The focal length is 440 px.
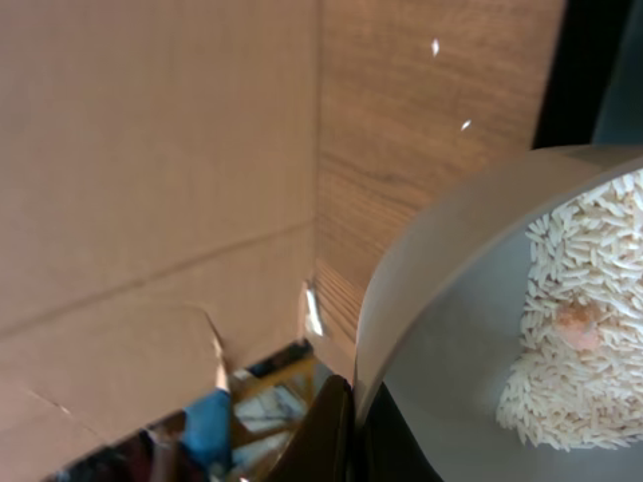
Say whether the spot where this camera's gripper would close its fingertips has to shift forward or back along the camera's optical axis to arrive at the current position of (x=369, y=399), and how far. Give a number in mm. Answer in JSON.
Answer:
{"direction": "back", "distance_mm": 21}

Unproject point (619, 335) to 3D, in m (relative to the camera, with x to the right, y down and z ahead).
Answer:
(0.091, 0.029, 0.125)

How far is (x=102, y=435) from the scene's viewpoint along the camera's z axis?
0.364m

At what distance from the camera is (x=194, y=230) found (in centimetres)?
33.4

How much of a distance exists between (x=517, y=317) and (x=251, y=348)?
34.0cm

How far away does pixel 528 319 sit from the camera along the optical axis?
13.3 centimetres

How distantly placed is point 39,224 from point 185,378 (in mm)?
193

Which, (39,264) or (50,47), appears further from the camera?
(39,264)

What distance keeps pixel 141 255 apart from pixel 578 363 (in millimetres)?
278

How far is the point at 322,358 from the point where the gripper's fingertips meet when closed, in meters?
0.418

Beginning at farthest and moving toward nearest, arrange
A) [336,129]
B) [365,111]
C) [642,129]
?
[336,129]
[365,111]
[642,129]

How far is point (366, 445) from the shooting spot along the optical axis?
66mm

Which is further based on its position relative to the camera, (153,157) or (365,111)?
(365,111)

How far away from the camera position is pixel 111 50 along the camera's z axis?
0.246 m

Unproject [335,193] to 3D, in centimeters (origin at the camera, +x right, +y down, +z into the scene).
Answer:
(1.3, -4.1, 37.4)

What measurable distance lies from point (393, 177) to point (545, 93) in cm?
15.2

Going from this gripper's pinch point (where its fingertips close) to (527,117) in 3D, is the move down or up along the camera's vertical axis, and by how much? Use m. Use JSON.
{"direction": "up", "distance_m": 0.099}

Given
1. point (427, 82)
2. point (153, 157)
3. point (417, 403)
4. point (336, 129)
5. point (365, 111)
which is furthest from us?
point (336, 129)

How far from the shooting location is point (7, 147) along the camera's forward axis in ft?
0.778

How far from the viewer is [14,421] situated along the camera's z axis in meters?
0.309

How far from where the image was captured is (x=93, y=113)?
0.255 metres

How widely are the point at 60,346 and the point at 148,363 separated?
0.072 m

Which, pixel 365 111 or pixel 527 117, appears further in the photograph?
pixel 365 111

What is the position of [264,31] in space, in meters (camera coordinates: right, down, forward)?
(-0.038, -0.142, 0.297)

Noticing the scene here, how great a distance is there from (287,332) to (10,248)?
26.5 centimetres

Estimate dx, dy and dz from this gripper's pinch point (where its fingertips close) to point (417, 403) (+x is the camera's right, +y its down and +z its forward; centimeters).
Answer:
(2.2, 1.4, 3.2)

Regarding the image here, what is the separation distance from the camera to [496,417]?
0.138 m
